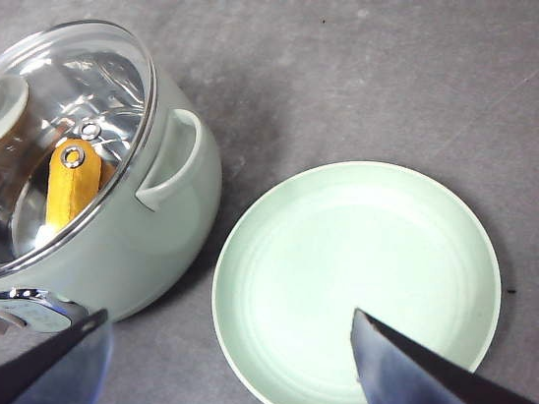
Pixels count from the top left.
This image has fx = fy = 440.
Operator: Which image half, right or left, should the arm drop a lid in so it shares a side with the part of the plate seen at <372, 236>?
Robot: right
Operator: To hide the lid, which half of the photo should you cover, the right or left?
Robot: left
Operator: Would the plate seen at <372, 236> sit on the left once the photo is rotated through 180 degrees?
Robot: yes
Operator: If the photo were rotated 360 degrees, which side would the lid end up on, left or right?
Robot: left
